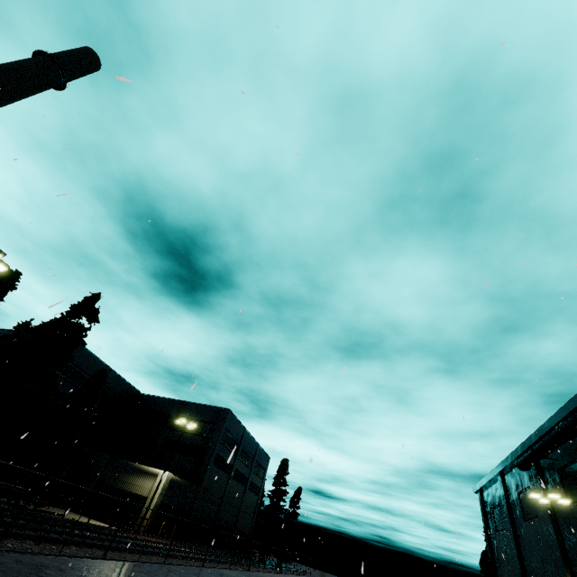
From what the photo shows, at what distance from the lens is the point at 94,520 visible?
92.0 feet

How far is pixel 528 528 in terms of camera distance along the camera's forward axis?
98.3 ft

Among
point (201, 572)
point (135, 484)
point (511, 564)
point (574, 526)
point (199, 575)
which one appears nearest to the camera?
point (199, 575)

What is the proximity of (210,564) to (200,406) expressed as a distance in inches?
932

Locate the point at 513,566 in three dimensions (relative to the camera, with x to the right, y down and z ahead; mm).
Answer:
(25681, 31754, 32938)

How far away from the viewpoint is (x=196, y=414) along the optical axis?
4303 cm

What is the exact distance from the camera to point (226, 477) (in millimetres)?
42719

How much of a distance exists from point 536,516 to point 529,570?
6232 mm

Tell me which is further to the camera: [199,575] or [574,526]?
[574,526]

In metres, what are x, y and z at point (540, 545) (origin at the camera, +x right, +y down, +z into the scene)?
(24.25, 24.77, 27.77)

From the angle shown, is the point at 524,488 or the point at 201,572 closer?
the point at 201,572

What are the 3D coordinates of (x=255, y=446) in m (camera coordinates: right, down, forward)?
(-6.00, 28.86, 52.62)

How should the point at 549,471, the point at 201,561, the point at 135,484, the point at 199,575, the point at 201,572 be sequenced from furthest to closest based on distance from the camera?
the point at 135,484 > the point at 549,471 > the point at 201,561 > the point at 201,572 > the point at 199,575

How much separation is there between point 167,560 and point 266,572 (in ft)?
65.6

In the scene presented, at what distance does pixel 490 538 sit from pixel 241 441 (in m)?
37.2

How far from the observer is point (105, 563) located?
11641 mm

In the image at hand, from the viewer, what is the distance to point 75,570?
373 inches

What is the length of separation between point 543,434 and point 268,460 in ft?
156

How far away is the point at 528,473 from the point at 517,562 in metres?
10.1

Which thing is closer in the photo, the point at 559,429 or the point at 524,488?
the point at 559,429

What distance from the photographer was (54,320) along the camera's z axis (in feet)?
72.2

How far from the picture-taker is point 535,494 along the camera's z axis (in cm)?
2223

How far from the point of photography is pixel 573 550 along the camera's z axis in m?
23.1
